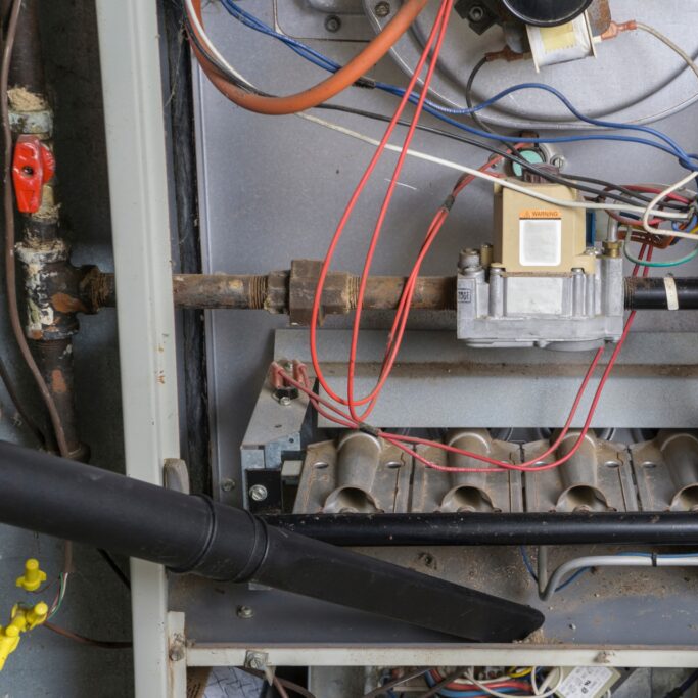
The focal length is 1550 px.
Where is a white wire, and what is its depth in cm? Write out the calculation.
Pixel: (490, 177)
Opposite edges: (295, 114), (688, 218)
Apparent size = sqrt((688 - 295)^2 + (218 - 114)^2) = 407 px
Physical size ≈ 25.9 cm
Depth = focal length * physical size / apparent size = 1550 * 25.9 / 407 = 98.6 cm
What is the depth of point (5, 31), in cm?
105.3
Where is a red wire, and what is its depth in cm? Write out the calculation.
Pixel: (477, 456)
Opposite edges: (317, 412), (600, 393)
Apparent size = sqrt((600 - 317)^2 + (412 - 393)^2) = 284 px
Physical size ≈ 19.8 cm
Depth = focal length * physical size / apparent size = 1550 * 19.8 / 284 = 108.1 cm
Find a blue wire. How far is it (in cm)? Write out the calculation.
Pixel: (560, 98)
Opposite edges: (378, 83), (683, 148)
Apparent size = sqrt((683 - 378)^2 + (148 - 83)^2) = 312 px
Physical size ≈ 21.3 cm
Depth = focal length * physical size / apparent size = 1550 * 21.3 / 312 = 105.8 cm
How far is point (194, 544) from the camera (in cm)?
94.0
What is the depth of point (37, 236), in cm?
105.6
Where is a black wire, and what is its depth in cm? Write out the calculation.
Pixel: (458, 137)
Opposite edges: (193, 45), (684, 208)
Apparent size = sqrt((684 - 193)^2 + (208 - 45)^2) = 517 px
Physical size ≈ 34.4 cm
Depth = focal length * physical size / apparent size = 1550 * 34.4 / 517 = 103.1 cm
